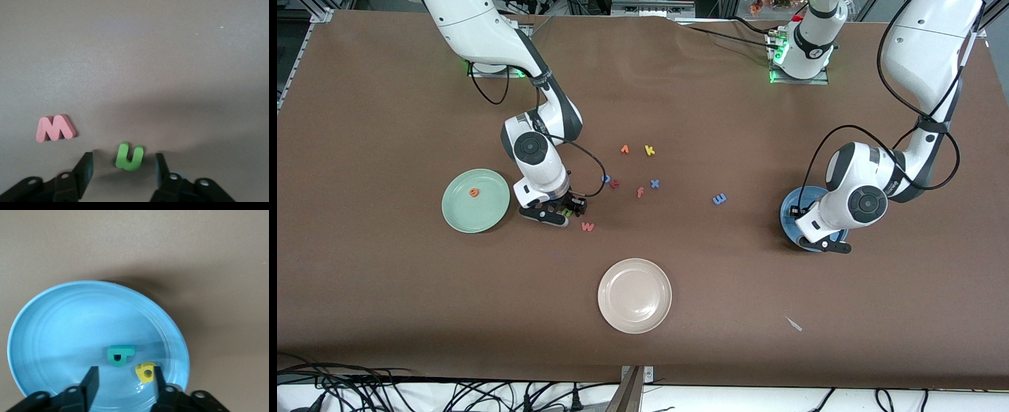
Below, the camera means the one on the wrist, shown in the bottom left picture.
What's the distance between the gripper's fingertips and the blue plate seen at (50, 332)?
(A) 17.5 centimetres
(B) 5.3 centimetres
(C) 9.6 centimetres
(C)
